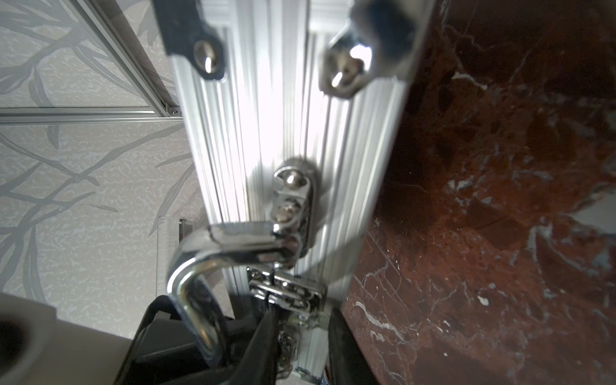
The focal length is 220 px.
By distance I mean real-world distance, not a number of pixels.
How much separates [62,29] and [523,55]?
665 millimetres

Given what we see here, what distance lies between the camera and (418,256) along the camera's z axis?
0.639 feet

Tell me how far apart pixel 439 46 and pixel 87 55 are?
2.138 feet

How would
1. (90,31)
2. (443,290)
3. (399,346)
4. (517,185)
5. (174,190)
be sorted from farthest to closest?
(174,190) → (90,31) → (399,346) → (443,290) → (517,185)

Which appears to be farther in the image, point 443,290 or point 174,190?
point 174,190

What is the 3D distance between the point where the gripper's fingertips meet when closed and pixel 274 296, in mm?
15

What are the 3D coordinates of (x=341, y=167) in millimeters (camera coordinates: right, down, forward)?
(12, -7, 62)

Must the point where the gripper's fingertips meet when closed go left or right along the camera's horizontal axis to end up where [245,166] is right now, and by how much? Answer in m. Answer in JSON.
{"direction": "left", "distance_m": 0.018}

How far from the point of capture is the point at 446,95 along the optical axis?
154 millimetres

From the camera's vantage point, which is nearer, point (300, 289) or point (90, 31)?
point (300, 289)

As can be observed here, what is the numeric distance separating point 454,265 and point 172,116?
74.4 centimetres

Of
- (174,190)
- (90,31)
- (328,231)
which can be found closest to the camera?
(328,231)

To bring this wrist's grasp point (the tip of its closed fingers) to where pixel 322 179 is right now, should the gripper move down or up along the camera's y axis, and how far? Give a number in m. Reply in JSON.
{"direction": "up", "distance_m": 0.054}

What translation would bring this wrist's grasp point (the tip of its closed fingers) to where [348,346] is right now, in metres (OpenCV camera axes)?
(0.015, -0.004, -0.025)

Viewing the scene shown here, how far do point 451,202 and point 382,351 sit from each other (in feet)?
0.687

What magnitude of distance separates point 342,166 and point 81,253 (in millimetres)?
807

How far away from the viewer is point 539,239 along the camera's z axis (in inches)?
4.32

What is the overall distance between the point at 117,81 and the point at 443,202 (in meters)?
0.723

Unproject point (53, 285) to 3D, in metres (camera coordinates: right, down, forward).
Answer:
(-0.638, 0.221, 0.556)

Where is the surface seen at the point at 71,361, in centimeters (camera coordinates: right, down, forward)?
(-11.4, 7.8, 10.7)

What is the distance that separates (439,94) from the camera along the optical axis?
160 millimetres

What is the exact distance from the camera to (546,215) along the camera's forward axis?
0.106m

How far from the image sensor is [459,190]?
5.91 inches

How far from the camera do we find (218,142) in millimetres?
66

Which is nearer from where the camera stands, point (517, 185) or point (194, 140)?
point (194, 140)

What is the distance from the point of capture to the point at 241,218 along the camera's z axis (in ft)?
0.253

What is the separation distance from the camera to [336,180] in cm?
6.4
